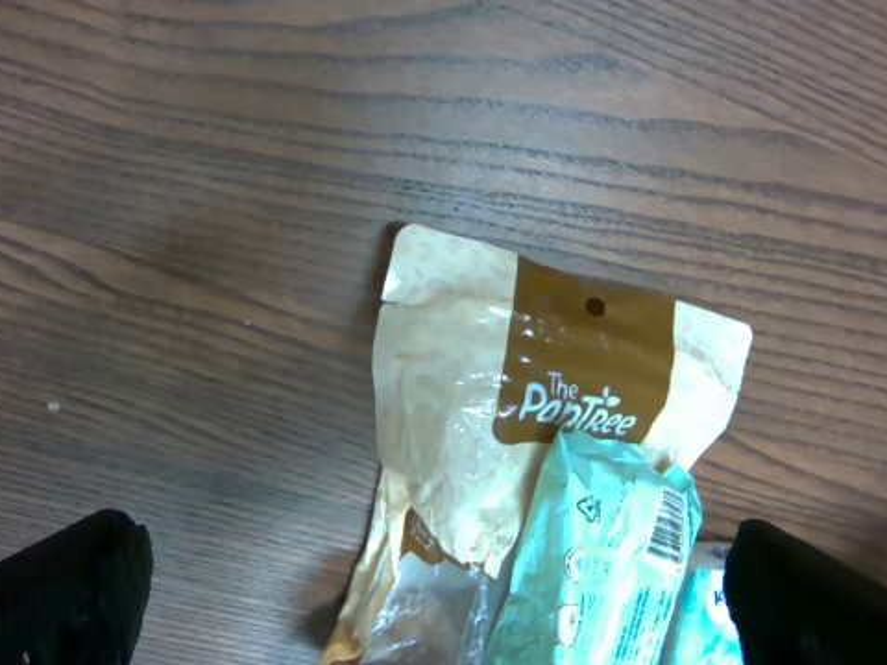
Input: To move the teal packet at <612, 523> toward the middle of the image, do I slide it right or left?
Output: Left
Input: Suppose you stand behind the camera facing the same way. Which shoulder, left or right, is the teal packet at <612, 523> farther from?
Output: Left
